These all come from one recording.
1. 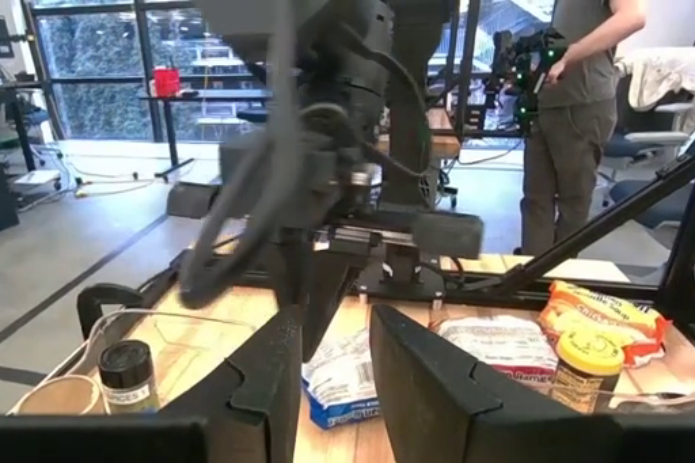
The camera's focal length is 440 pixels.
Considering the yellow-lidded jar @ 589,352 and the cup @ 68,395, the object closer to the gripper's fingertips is the cup.
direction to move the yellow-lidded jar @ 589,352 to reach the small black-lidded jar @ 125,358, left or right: left
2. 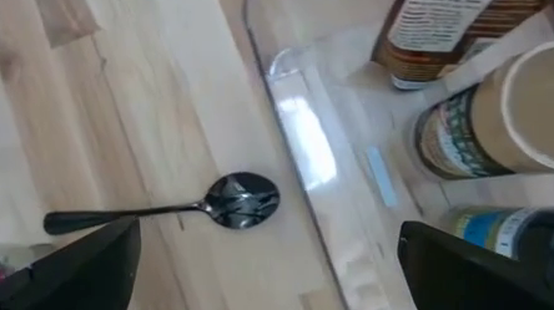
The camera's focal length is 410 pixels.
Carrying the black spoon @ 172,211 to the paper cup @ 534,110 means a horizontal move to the right in the frame.
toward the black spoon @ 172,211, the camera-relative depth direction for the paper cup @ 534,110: farther
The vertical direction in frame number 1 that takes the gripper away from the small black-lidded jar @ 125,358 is up.
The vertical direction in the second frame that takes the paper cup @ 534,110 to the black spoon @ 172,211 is down.
